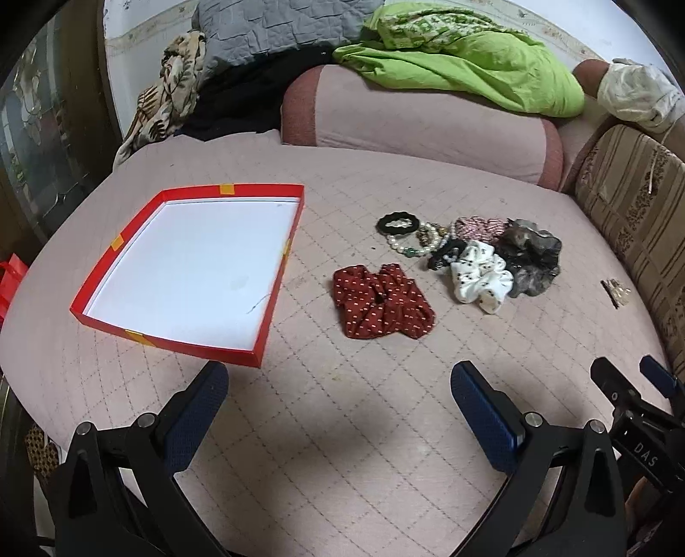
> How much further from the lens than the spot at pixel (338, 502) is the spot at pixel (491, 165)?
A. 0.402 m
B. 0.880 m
A
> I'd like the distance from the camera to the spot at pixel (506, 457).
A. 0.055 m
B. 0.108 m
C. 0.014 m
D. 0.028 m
A
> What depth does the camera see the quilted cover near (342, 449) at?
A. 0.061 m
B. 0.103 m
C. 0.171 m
C
